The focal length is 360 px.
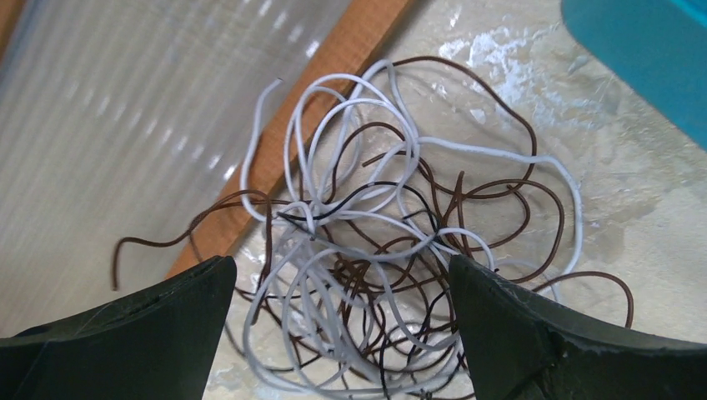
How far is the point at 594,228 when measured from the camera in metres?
0.162

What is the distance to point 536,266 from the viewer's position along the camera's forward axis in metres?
0.169

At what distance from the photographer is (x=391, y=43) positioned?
165 millimetres

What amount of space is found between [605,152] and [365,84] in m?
0.110

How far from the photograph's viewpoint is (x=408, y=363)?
0.612 ft

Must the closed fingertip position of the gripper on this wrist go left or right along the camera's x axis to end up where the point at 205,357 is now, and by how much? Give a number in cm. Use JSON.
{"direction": "left", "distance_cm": 4.4}

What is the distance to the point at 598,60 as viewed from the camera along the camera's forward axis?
0.500 feet

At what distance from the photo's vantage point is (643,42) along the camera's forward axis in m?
0.126

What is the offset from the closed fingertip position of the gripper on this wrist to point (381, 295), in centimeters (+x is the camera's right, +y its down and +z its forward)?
(1.9, 2.2, 3.4)

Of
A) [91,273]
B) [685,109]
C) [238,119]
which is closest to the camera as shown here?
[685,109]

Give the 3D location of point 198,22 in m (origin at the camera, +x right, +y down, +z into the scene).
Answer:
(-0.080, -0.090, 0.176)

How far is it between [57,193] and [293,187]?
14.6 cm

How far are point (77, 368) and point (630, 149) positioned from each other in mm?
201

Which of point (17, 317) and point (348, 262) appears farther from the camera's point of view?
point (17, 317)

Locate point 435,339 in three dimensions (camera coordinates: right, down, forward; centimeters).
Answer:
(3.9, 6.9, 18.2)

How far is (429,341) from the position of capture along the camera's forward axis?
183 millimetres

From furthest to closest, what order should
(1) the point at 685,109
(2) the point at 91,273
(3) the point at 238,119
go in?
1. (2) the point at 91,273
2. (3) the point at 238,119
3. (1) the point at 685,109

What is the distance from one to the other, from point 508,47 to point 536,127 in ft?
0.124

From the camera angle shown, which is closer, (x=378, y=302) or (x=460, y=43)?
(x=460, y=43)

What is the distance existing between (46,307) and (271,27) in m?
0.217

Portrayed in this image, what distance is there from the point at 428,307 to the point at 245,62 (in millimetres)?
152

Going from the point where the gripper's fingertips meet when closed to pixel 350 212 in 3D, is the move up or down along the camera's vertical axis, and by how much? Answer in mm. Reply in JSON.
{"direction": "up", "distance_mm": 20}

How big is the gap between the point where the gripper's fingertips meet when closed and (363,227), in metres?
0.036

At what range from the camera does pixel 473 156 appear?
0.167m

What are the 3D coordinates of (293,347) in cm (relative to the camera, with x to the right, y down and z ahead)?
(-3.6, 7.9, 19.7)

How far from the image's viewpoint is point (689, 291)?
0.524 ft

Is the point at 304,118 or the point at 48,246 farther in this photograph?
the point at 48,246
